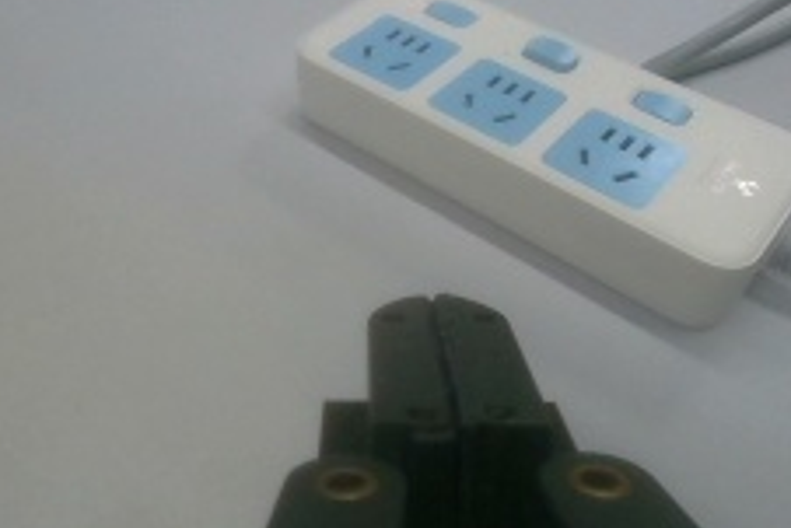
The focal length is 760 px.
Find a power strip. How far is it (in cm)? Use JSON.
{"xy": [628, 173], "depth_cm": 22.5}
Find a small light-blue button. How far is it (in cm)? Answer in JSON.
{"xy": [551, 54], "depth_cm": 25.8}
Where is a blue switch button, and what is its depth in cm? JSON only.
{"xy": [659, 106], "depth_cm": 24.5}
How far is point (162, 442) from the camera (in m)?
0.203
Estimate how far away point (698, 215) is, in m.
0.215
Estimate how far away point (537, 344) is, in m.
0.224
